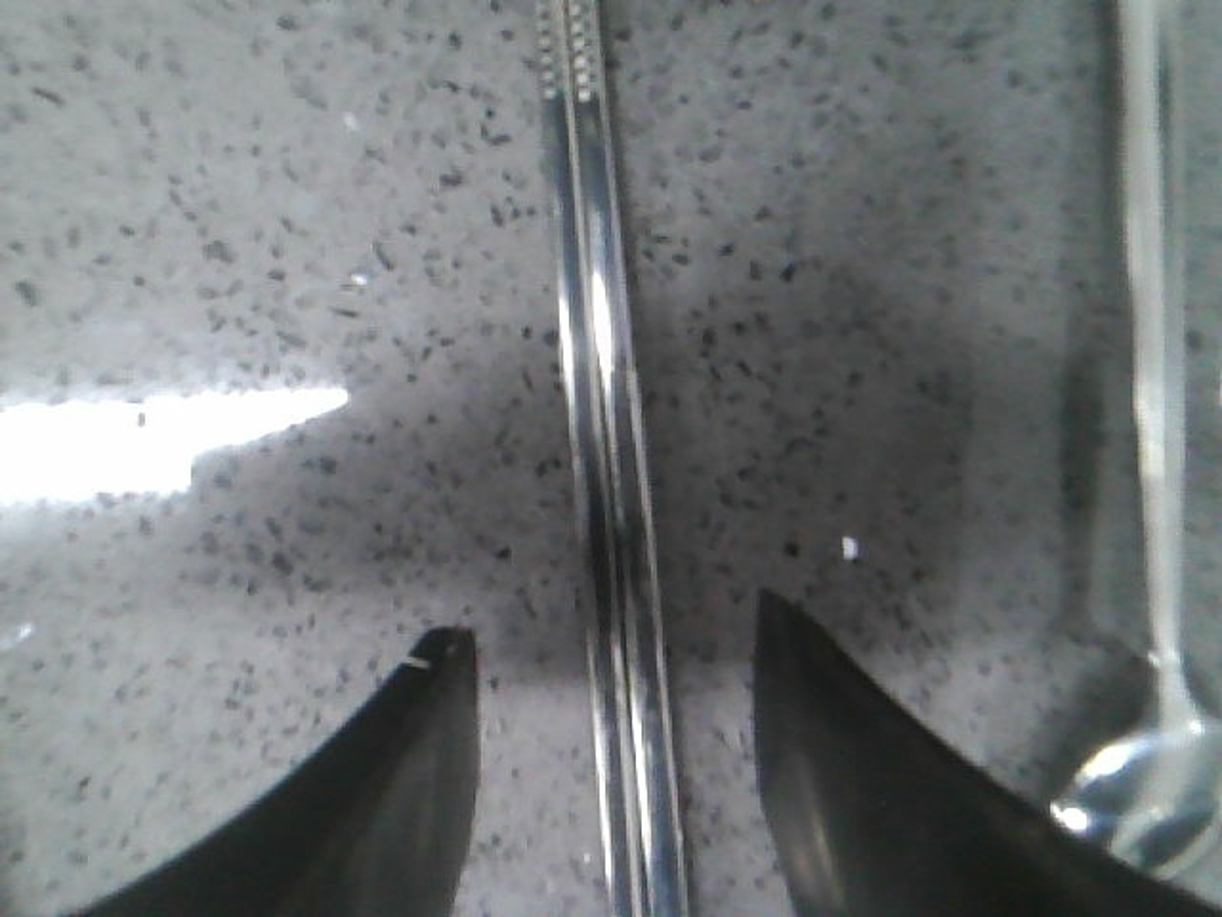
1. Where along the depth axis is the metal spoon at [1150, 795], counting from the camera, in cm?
16.2 cm
